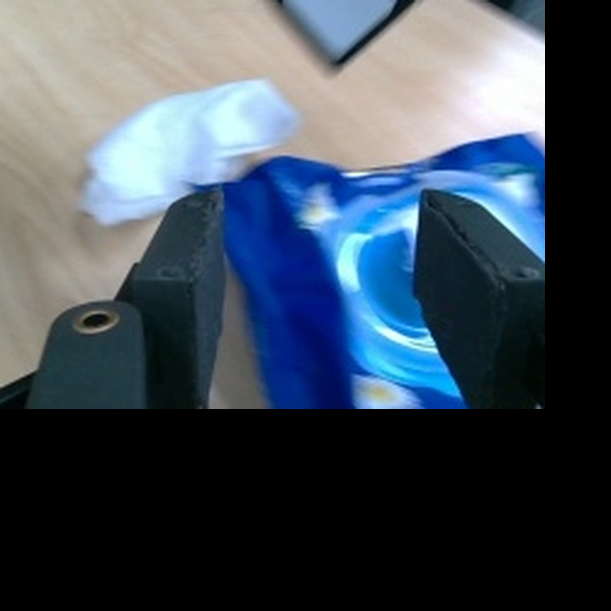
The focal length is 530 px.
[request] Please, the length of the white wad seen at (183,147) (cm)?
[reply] 10.3
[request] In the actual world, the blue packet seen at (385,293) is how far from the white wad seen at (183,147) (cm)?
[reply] 10.8
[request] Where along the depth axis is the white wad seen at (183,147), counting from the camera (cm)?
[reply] 23.6
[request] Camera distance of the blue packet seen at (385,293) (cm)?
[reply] 19.8
